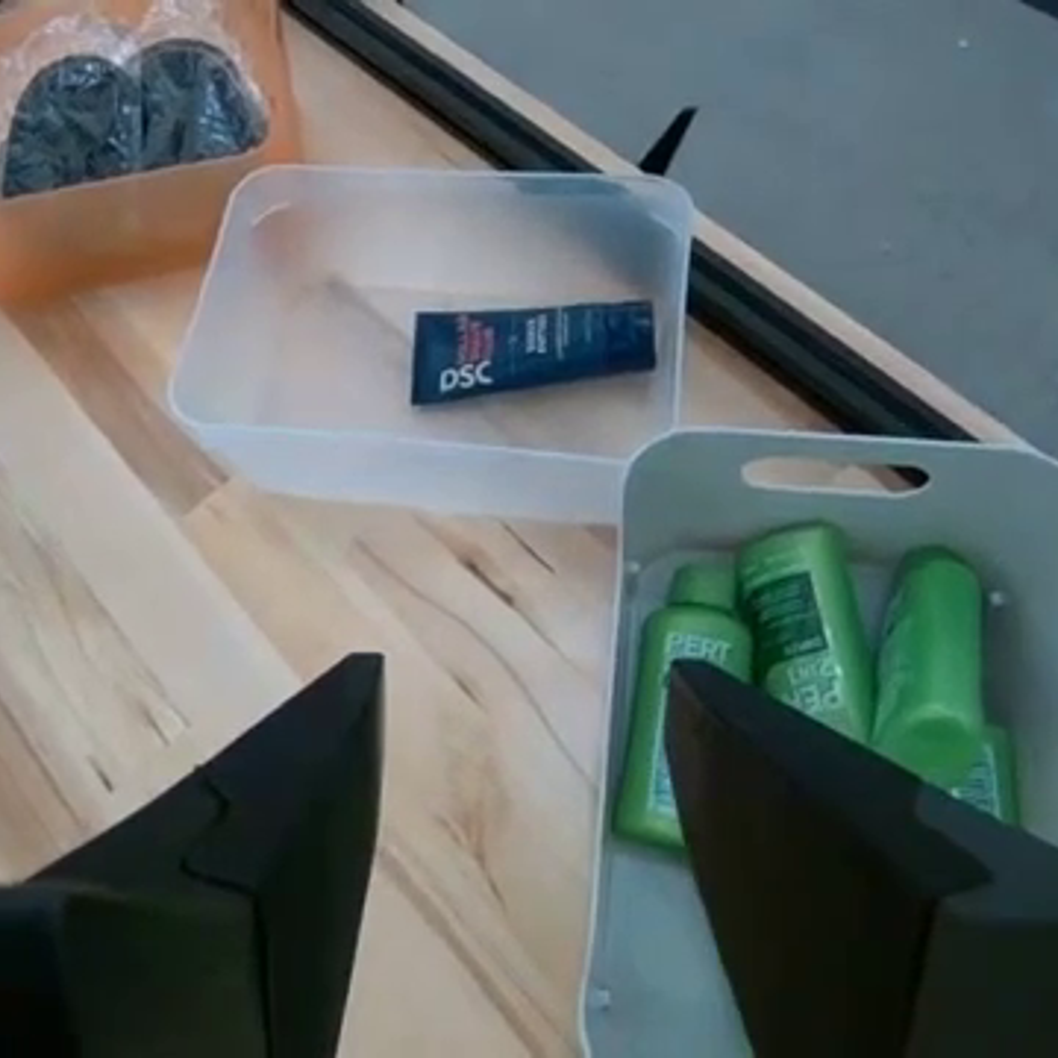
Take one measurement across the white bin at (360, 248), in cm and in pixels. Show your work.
Actual size: about 13.6 cm
Edges: (418, 507), (440, 173)
Size in the image = sqrt((440 - 418)^2 + (507 - 173)^2) = 335 px
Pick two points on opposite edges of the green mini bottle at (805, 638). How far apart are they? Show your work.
Actual size: about 3.4 cm
Edges: (759, 649), (862, 626)
Size in the image = sqrt((862 - 759)^2 + (649 - 626)^2) = 106 px
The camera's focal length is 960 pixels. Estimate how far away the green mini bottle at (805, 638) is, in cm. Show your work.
Distance from the camera = focal length * actual size / size in the image = 960 * 3.4 / 106 = 30.8 cm
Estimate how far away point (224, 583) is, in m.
0.397
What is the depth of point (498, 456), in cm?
33.2
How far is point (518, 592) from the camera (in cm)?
37.8
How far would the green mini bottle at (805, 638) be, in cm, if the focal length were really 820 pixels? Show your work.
Distance from the camera = focal length * actual size / size in the image = 820 * 3.4 / 106 = 26.3 cm
